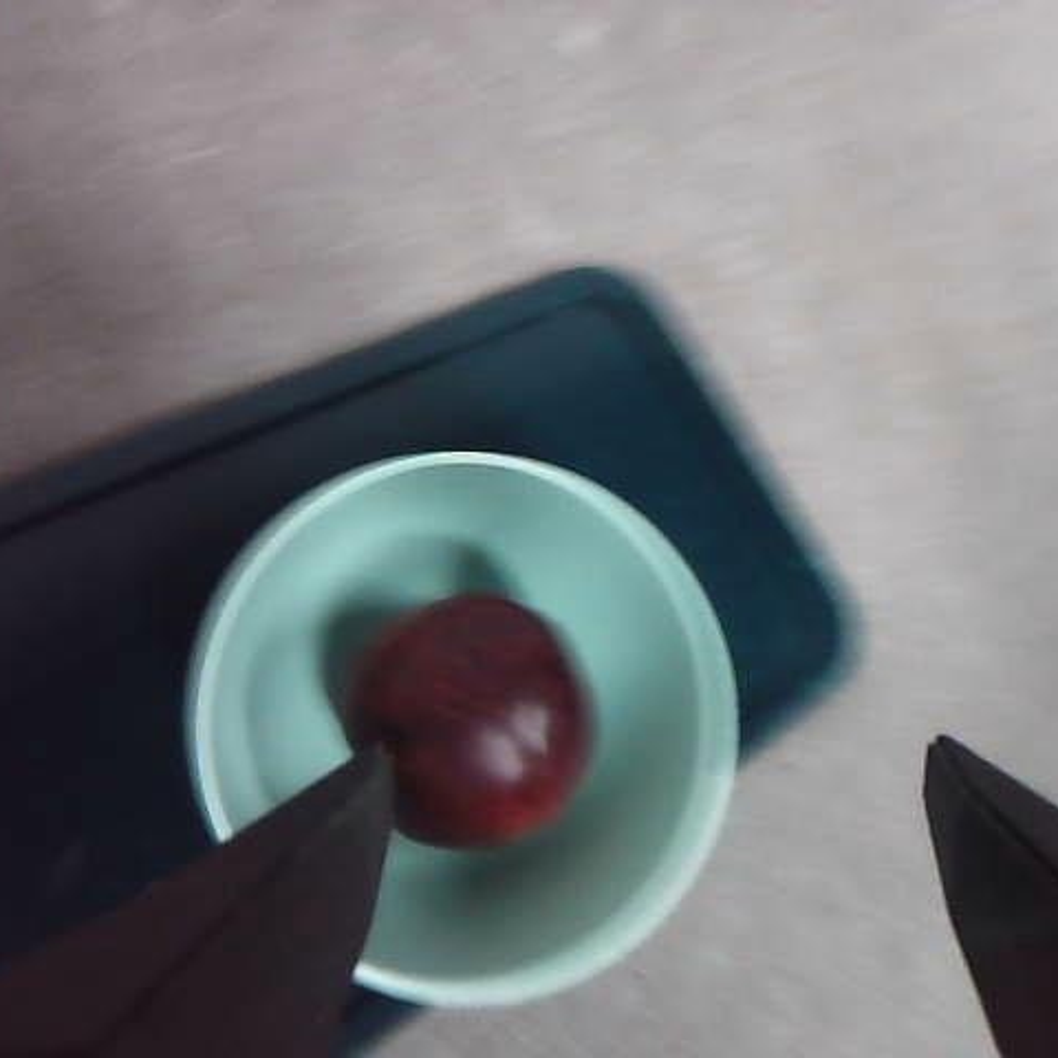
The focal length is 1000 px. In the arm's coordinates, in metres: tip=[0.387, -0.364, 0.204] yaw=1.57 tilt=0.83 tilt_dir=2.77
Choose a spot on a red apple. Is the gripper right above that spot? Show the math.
Red apple: pixel (466, 688)
Where the gripper would land: (441, 870)
Offset right in the image ≈ -0.006 m, ignoring height (the point only appears right of the landing spot because of the viewpoint)
Offset up in the image ≈ 0.036 m
Image right, in the arm's axes = (cos(yaw), sin(yaw)) = (cos(1.57), sin(1.57)) = (0.001, 1.000)
Image up, in the arm's axes = (-sin(yaw), cos(yaw)) = (-1.000, 0.001)
Move = offset right × image right + offset up × image up = -0.006 × (0.001, 1.000) + 0.036 × (-1.000, 0.001) = (-0.036, -0.006) m
Target = tip + move = (0.387, -0.364) + (-0.036, -0.006) = (0.351, -0.370) m
Length of the move = √((-0.036)² + (-0.006)²) = 0.036 m
Lined up (within 0.02 m)? 0.036 ≥ 0.02, so no
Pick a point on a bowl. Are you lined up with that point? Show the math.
Bowl: pixel (653, 781)
Where the gripper would land: (441, 870)
Offset right in the image ≈ 0.046 m
Offset up in the image ≈ 0.020 m
Image right, in the arm's axes = (cos(yaw), sin(yaw)) = (cos(1.57), sin(1.57)) = (0.001, 1.000)
Image up, in the arm's axes = (-sin(yaw), cos(yaw)) = (-1.000, 0.001)
Move = offset right × image right + offset up × image up = 0.046 × (0.001, 1.000) + 0.020 × (-1.000, 0.001) = (-0.020, 0.046) m
Target = tip + move = (0.387, -0.364) + (-0.020, 0.046) = (0.367, -0.318) m
Length of the move = √((-0.020)² + 0.046²) = 0.050 m
Lined up (within 0.02 m)? 0.050 ≥ 0.02, so no
